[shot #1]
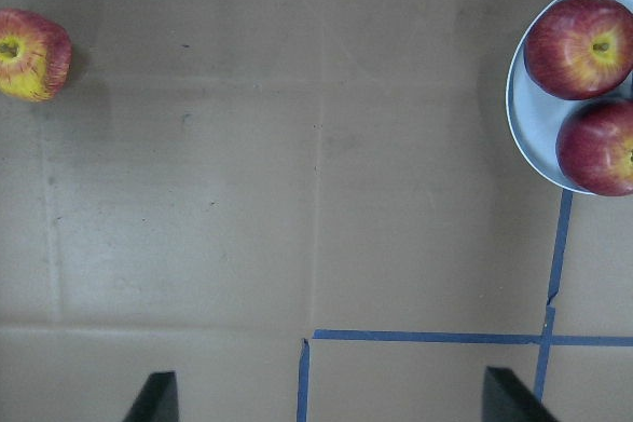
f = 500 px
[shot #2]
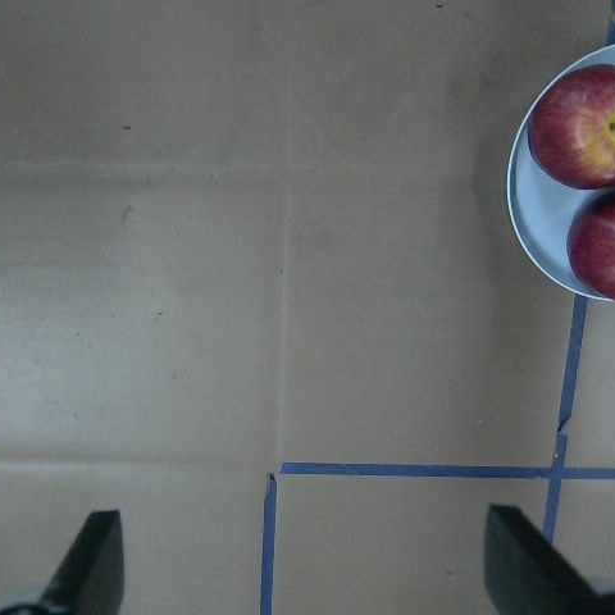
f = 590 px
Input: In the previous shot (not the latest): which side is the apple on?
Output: Left
